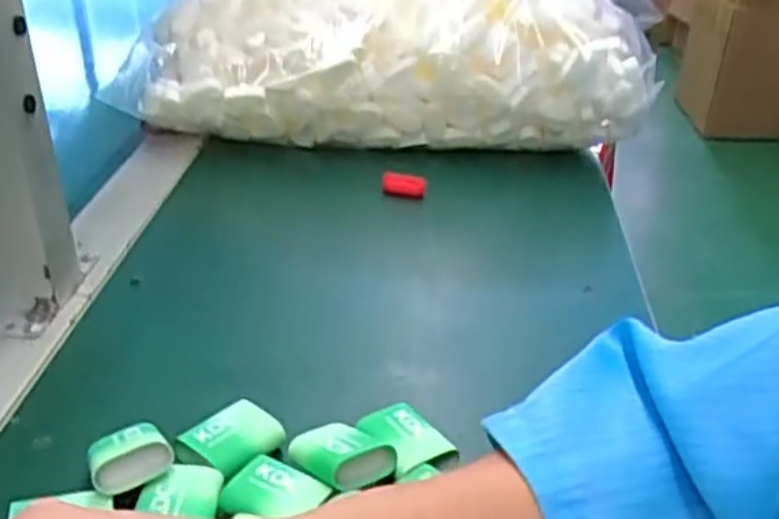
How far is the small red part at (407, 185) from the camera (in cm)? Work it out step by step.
Edge pixels: (381, 182), (426, 189)
Physical size ≈ 3.6 cm
Size in pixels = √((426 − 381)² + (189 − 182)²) = 46 px
Focal length ≈ 840 px
Distance from the camera = focal length × physical size / size in pixels = 840 × 3.6 / 46 = 65.7 cm
